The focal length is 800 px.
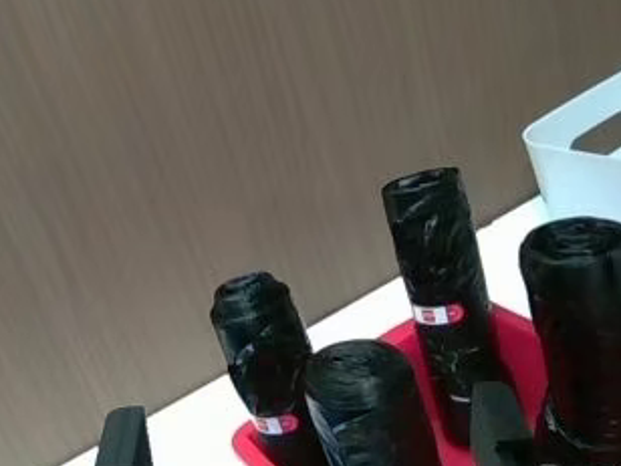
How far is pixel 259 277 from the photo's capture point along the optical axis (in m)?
0.399

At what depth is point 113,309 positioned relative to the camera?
575 millimetres

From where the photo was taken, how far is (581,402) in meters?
0.368

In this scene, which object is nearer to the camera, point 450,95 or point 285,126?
point 285,126

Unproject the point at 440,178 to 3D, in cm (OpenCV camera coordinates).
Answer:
(7.3, -3.1, 44.9)

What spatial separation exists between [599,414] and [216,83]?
33.8cm

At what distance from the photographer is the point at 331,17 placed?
1.964ft

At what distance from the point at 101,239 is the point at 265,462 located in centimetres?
21.7

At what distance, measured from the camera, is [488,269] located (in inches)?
26.24

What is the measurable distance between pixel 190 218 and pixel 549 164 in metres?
0.260

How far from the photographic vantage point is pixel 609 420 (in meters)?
0.368

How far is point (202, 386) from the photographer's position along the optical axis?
0.629 metres

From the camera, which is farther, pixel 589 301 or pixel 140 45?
pixel 140 45

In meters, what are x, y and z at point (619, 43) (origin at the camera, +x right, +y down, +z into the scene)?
(0.295, -0.181, 0.755)

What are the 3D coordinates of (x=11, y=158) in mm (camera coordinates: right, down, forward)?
(-197, -49, 512)

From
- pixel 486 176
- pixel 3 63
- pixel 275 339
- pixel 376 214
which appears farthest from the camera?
pixel 486 176

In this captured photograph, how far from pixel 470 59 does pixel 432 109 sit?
0.056 m

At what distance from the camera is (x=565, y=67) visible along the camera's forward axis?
730 millimetres

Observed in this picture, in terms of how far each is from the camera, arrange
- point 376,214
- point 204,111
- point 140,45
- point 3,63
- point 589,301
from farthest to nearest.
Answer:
point 376,214
point 204,111
point 140,45
point 3,63
point 589,301

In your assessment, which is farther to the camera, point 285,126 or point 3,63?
point 285,126

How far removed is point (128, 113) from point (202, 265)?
0.129m

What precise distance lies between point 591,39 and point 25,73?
20.13 inches

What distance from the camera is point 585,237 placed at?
1.154 feet
